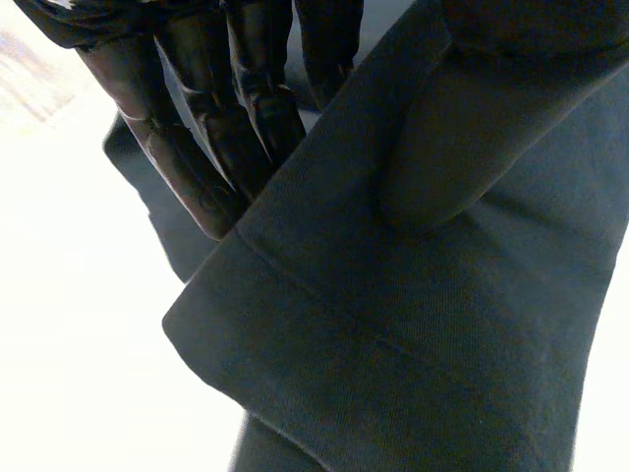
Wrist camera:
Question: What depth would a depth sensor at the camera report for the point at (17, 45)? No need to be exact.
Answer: about 53 cm

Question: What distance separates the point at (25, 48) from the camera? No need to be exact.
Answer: about 54 cm

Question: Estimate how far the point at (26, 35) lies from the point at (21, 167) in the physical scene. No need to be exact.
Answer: about 20 cm

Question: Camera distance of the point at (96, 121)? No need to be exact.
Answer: about 50 cm

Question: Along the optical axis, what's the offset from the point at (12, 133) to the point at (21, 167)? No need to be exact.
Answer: about -8 cm

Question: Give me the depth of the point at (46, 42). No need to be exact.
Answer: about 56 cm

